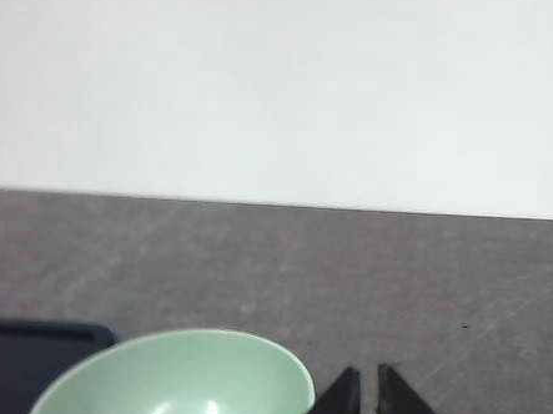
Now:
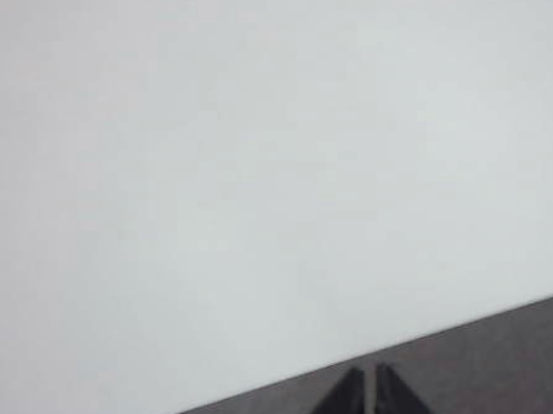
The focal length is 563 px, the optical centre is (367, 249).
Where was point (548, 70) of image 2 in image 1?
out of view
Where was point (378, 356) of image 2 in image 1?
[323, 212]
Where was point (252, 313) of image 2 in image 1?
[210, 121]
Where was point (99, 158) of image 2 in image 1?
out of view
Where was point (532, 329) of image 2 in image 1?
[481, 239]
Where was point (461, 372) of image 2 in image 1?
[401, 252]
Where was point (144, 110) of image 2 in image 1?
out of view
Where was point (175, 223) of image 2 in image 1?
out of view
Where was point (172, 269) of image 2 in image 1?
[139, 40]
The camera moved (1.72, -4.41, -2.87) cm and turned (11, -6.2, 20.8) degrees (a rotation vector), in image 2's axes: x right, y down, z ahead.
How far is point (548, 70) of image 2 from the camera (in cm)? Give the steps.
In image 1: out of view, so can't triangulate
Depth ≈ 68.6 cm
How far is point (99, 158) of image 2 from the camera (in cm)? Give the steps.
In image 1: out of view, so can't triangulate
Depth ≈ 72.0 cm
